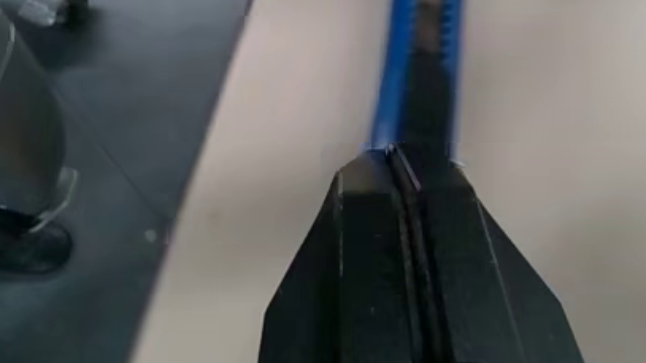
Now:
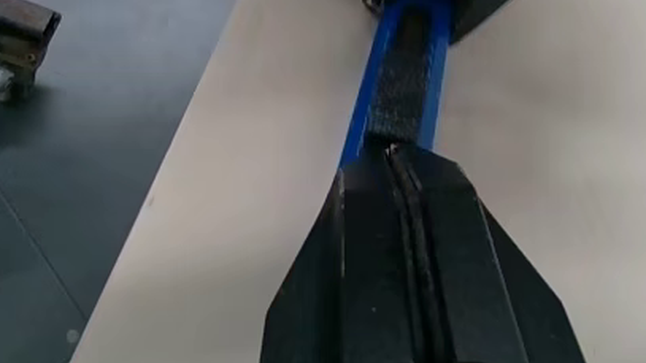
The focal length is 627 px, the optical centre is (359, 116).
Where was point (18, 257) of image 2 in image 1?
[93, 167]
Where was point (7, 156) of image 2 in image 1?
[72, 75]
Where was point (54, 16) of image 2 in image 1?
out of view
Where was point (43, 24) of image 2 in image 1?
out of view
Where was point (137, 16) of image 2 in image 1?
out of view
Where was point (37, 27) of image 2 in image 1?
out of view
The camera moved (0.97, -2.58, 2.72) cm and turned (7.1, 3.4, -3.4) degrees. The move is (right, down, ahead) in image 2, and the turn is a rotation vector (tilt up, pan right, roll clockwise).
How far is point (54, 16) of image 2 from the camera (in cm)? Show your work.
In image 1: out of view, so can't triangulate
Depth by eye ≈ 72.4 cm
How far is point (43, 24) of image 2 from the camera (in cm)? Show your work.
In image 1: out of view, so can't triangulate
Depth by eye ≈ 70.3 cm
